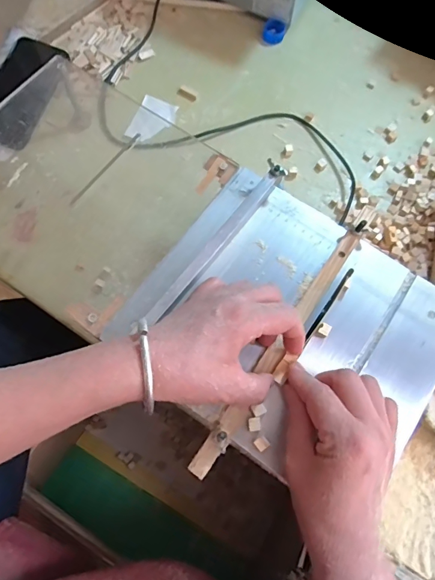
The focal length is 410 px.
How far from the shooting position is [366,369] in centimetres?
36.0

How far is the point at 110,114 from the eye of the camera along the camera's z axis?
0.54 meters

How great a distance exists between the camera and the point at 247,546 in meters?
0.63

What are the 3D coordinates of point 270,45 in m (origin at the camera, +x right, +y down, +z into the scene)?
(0.079, -0.362, 0.602)

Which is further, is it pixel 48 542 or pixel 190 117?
pixel 190 117

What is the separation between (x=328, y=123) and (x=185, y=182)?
10.01 inches

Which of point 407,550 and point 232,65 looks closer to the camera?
point 407,550

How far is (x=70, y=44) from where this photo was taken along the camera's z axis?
586mm

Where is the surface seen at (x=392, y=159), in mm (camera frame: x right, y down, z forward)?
(232, -173, 539)

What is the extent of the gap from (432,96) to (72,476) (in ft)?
2.58

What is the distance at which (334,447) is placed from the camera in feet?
0.87

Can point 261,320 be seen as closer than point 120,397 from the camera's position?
No

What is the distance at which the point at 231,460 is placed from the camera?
26.86 inches

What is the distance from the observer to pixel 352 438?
26.3 centimetres

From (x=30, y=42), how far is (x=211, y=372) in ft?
1.78

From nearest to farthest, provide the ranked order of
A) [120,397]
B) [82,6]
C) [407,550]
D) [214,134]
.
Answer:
1. [120,397]
2. [407,550]
3. [214,134]
4. [82,6]

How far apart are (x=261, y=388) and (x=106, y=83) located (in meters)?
0.47

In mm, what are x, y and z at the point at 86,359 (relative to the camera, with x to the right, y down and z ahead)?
(-88, 46, 272)

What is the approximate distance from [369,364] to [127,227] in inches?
10.15

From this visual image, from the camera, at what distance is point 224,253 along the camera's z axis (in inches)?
15.27

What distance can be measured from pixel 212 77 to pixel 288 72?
109 millimetres

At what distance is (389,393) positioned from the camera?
1.150ft

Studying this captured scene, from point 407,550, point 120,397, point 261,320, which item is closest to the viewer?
point 120,397
